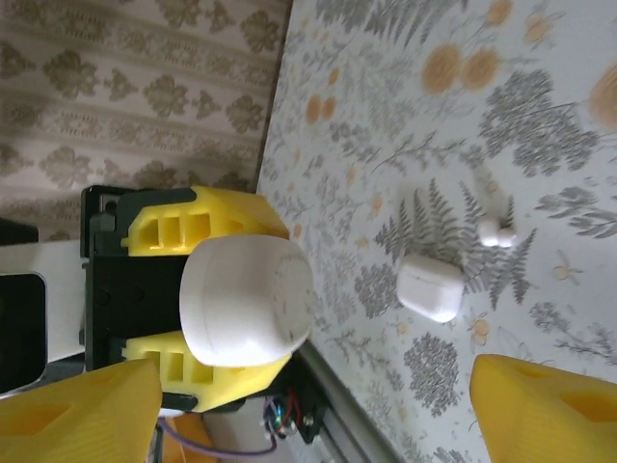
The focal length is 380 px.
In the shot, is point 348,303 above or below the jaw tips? Above.
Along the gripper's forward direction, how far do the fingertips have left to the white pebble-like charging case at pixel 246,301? Approx. 17 millimetres.
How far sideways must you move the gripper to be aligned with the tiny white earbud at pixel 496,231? Right 124 millimetres.
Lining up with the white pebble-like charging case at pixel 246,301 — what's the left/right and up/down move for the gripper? Left 19 millimetres, then up 10 millimetres.
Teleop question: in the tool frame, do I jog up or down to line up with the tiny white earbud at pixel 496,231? Down.
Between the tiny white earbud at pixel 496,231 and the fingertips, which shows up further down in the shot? The fingertips.
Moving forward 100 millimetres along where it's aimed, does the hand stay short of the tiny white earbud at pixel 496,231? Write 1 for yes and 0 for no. 1
